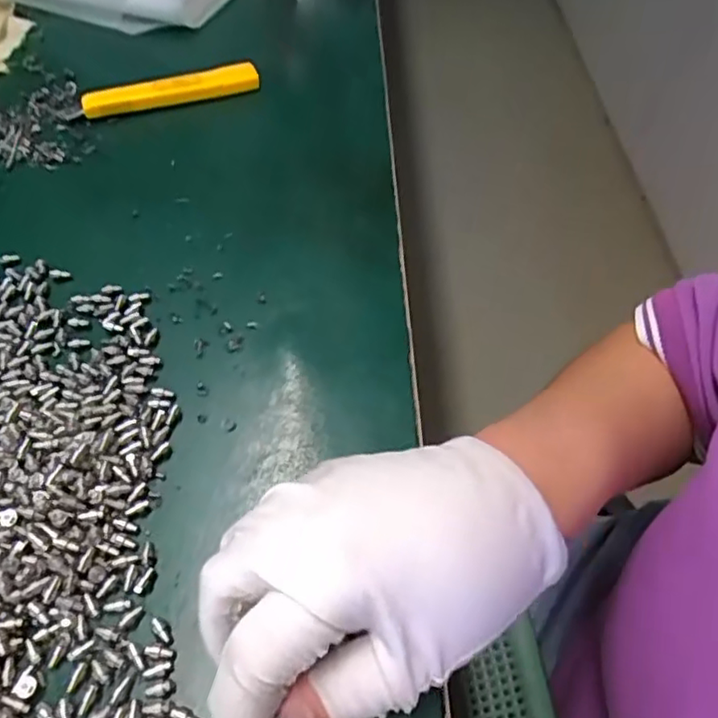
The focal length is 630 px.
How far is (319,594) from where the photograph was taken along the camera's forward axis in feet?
0.61

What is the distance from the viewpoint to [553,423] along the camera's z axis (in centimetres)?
26.1

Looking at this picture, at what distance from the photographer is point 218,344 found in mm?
309

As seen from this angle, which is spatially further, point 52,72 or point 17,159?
point 52,72

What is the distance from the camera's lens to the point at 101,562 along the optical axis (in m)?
0.24

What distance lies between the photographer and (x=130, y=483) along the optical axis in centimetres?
26.3

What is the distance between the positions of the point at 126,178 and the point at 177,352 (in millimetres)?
139

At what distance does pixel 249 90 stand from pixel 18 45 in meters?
0.18

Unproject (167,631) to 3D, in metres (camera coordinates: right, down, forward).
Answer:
(-0.070, 0.100, 0.231)

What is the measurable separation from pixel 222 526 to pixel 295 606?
0.09 meters

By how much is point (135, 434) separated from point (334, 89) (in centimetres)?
30.4

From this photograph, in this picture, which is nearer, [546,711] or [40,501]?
[40,501]

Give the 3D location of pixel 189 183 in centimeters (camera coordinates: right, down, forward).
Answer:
(-10.0, -10.4, 37.4)

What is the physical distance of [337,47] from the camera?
0.51 meters

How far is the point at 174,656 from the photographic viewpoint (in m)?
0.23

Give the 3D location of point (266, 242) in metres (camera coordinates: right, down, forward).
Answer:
(-0.051, -0.064, 0.350)

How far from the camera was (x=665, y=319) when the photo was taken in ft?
1.09

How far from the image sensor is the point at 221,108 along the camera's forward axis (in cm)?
42.1

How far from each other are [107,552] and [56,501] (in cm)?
3.0

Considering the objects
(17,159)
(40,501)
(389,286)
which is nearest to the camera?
(40,501)

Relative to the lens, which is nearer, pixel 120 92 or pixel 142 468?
pixel 142 468

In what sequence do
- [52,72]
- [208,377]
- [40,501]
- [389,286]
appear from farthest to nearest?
[52,72]
[389,286]
[208,377]
[40,501]

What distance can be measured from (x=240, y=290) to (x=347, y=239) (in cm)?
6.7
